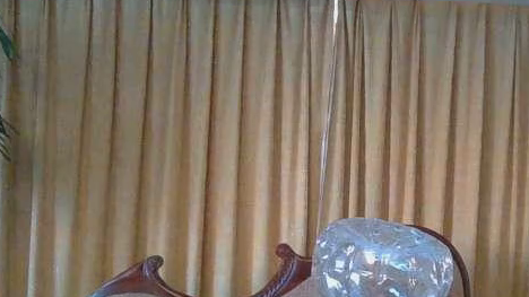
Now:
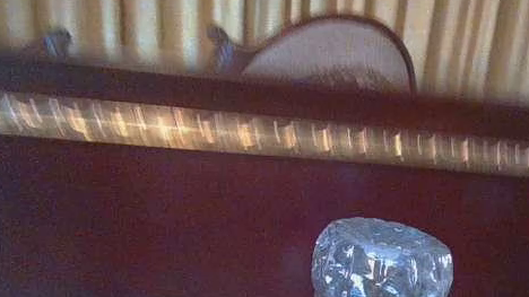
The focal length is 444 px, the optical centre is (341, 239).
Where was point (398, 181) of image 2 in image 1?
out of view
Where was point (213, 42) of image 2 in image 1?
[280, 257]
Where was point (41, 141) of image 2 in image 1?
out of view
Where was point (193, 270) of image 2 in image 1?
out of view
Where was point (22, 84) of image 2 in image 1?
out of view
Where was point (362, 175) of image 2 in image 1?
out of view
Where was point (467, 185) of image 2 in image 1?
out of view
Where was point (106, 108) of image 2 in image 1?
out of view
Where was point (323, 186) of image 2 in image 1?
out of view
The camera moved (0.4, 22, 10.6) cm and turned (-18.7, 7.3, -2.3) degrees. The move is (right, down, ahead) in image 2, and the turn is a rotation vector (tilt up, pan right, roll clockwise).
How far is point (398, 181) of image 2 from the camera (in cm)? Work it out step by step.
Same point in image 1: out of view, so can't triangulate
Depth ≈ 28.2 cm
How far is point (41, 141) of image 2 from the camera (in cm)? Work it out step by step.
Same point in image 1: out of view, so can't triangulate
Depth ≈ 30.9 cm
